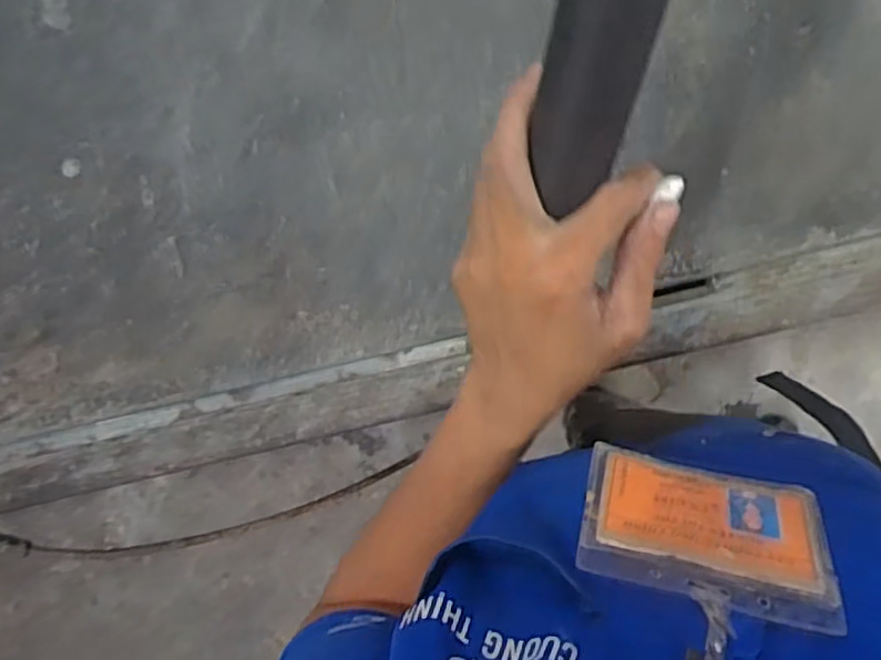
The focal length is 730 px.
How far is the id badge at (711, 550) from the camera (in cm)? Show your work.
Edges: (581, 523), (837, 579)
Actual span ~ 11.0 cm
Span in the image = sqrt((837 - 581)**2 + (579 - 523)**2) = 262 px
Distance = focal length * actual span / span in the image = 730 * 11.0 / 262 = 30.6 cm
